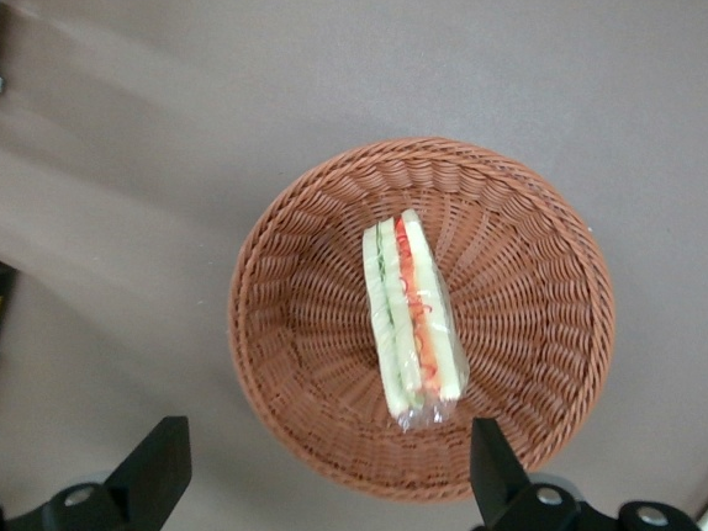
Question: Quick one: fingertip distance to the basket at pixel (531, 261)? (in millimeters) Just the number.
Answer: 276

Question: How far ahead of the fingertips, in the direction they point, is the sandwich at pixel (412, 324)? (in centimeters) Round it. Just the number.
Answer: 15

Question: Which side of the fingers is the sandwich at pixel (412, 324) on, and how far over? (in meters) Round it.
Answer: right: 0.04

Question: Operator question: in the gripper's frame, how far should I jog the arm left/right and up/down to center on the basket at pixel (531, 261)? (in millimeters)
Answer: right: 145 and up: 22

